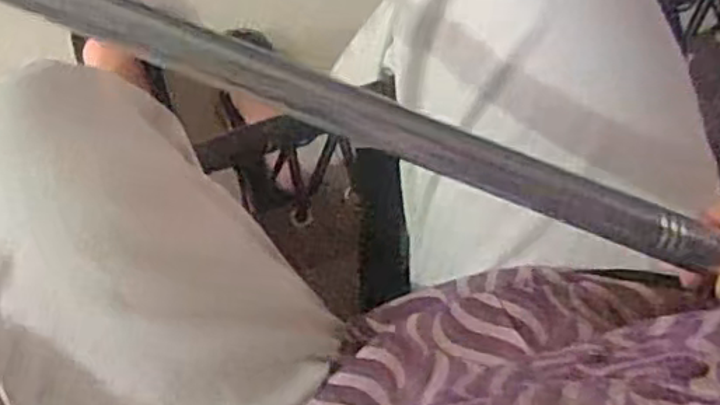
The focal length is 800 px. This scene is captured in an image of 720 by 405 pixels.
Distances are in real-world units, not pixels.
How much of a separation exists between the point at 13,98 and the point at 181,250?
135 mm

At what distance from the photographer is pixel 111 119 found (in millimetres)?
478

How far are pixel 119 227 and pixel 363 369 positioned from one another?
155 mm

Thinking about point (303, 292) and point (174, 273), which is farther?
point (303, 292)

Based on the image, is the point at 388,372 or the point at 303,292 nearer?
the point at 388,372

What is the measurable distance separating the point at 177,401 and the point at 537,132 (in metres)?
0.263

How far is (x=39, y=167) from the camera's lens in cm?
42.8

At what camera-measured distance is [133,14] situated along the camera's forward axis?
351 millimetres

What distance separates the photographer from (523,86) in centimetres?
50.4

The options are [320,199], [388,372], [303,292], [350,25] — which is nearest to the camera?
[388,372]

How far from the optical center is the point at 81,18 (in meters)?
0.349

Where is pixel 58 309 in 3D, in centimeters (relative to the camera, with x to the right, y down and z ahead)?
(-16.9, 5.9, 43.1)

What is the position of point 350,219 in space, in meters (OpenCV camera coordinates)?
(-0.009, 0.011, 0.583)

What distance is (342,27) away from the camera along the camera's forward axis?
99.5 cm

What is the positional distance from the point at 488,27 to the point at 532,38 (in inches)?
1.14

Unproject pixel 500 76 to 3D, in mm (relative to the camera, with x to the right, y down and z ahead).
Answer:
(85, -80, 508)

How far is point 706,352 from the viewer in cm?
29.0

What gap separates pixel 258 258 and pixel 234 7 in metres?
0.562

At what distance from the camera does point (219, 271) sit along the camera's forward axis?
467 mm

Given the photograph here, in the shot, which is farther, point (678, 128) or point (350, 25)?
point (350, 25)

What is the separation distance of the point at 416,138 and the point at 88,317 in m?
0.207

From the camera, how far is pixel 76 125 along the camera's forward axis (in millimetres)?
453

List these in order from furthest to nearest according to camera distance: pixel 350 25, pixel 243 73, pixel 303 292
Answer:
1. pixel 350 25
2. pixel 303 292
3. pixel 243 73
